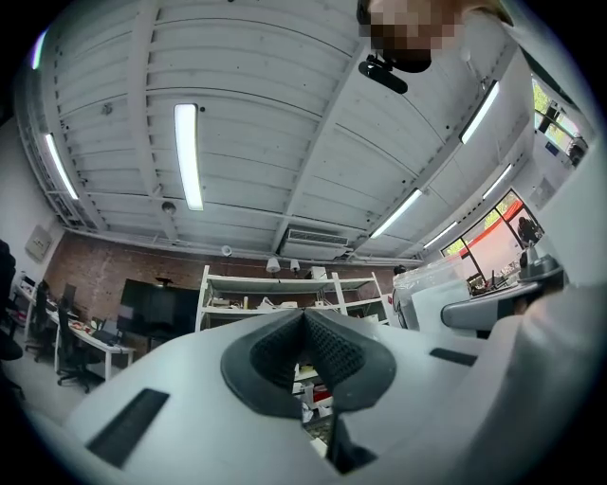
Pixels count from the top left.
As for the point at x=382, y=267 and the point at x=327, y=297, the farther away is the point at x=382, y=267.
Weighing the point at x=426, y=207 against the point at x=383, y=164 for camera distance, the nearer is the point at x=383, y=164.
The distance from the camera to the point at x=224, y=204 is 1.98 metres.
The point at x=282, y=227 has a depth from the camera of 2.34 metres.
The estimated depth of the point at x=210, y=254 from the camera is 2.37 metres.
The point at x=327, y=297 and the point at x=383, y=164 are 2.55 metres apart.
